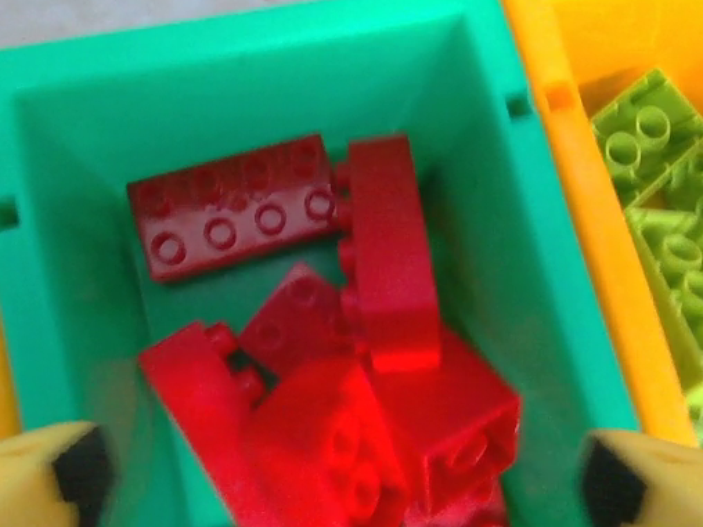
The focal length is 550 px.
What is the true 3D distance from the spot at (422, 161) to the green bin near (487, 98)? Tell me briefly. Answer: About 49 mm, straight-line.
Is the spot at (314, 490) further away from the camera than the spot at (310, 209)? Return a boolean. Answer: false
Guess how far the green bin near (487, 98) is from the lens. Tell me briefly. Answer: Depth: 127 mm.
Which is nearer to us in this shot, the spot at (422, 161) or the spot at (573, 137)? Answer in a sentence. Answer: The spot at (573, 137) is closest.
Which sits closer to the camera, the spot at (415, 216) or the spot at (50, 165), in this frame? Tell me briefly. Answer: The spot at (50, 165), it seems.
